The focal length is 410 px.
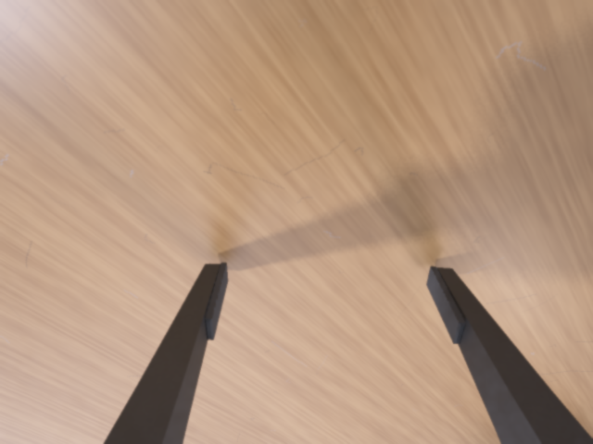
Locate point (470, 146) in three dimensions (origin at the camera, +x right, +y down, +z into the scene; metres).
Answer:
(0.038, -0.017, 0.089)

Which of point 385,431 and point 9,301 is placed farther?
point 385,431

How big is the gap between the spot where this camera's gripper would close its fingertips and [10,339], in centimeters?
11.0

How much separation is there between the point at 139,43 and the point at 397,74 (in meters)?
0.050

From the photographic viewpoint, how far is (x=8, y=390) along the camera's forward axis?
15.6 centimetres

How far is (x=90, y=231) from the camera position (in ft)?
0.346

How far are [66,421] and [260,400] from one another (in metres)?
0.086

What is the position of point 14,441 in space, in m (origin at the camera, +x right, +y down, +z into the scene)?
(-0.128, 0.100, 0.185)

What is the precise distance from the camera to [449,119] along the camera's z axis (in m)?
0.085

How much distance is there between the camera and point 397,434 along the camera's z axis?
0.580ft

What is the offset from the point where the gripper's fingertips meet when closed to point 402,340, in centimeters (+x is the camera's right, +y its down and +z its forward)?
(2.7, 2.5, 2.4)

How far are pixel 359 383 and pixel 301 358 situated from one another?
0.088 feet

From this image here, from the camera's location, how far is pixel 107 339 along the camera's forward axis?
0.135m

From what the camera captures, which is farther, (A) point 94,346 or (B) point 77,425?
(B) point 77,425

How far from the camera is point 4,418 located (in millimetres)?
171

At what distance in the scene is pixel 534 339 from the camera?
0.437ft

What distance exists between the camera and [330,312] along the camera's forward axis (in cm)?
12.5

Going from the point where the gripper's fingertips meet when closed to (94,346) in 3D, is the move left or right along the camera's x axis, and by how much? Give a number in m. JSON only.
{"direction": "left", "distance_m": 0.077}

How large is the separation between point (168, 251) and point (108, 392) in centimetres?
8.4

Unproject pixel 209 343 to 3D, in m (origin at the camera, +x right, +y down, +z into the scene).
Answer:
(-0.029, 0.041, 0.136)

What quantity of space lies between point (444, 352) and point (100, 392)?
129 millimetres

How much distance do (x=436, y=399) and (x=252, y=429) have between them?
0.079m

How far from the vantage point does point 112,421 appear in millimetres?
171
